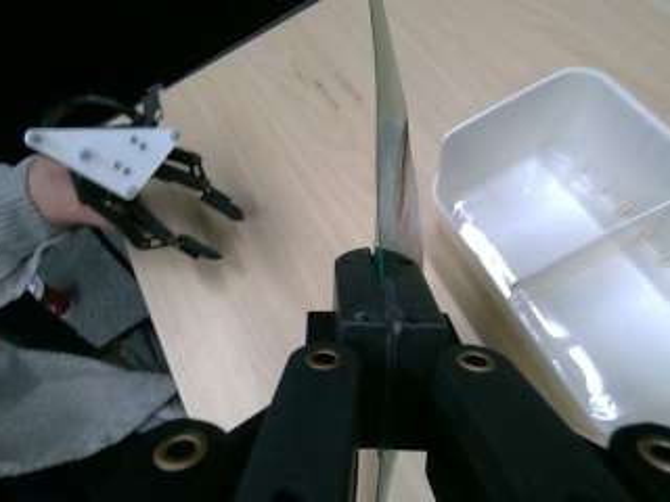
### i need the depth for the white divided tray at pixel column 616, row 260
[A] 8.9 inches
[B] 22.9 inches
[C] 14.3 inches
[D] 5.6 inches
C

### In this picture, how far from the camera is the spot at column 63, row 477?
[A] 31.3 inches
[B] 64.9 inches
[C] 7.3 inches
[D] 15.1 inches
D

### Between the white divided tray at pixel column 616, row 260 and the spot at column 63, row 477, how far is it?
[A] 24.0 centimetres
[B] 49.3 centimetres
B

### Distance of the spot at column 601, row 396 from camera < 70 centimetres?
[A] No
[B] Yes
B

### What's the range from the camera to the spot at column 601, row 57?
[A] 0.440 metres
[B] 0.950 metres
A

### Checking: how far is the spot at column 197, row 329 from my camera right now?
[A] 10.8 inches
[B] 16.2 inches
B

